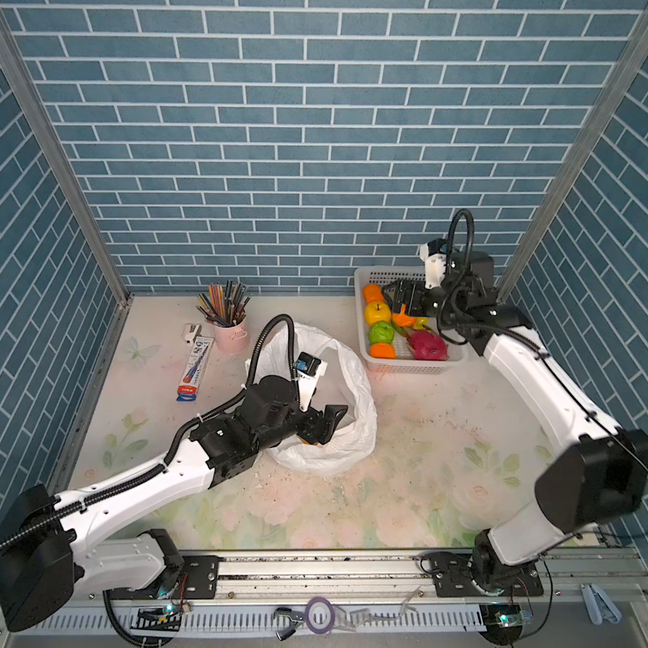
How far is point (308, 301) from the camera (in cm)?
123.8
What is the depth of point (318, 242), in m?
1.124
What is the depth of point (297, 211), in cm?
104.1
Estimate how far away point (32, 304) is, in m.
0.849
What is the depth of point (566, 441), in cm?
46.1
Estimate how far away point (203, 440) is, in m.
0.555
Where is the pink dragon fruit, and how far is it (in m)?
(425, 345), 1.022 m
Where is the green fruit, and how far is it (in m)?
(382, 331), 1.061 m
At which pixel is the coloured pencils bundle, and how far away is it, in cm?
(217, 303), 103.0 cm
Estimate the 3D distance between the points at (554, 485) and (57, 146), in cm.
111.9
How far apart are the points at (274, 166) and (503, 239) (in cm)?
67.1
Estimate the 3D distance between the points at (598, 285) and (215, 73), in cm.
93.2
